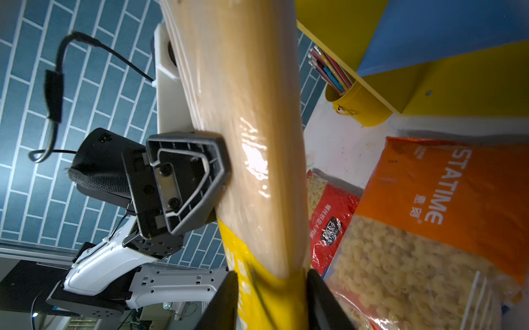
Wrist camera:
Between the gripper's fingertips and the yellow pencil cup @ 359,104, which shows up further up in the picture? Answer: The yellow pencil cup @ 359,104
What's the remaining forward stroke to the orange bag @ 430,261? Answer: 73 mm
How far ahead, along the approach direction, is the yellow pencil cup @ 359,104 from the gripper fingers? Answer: 318 mm
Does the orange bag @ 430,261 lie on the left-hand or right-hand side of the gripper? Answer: Right
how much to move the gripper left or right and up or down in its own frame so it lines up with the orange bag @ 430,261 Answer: 174 mm to the right; 81 mm down
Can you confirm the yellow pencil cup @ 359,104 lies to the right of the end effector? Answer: Yes
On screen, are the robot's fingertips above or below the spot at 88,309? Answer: Above
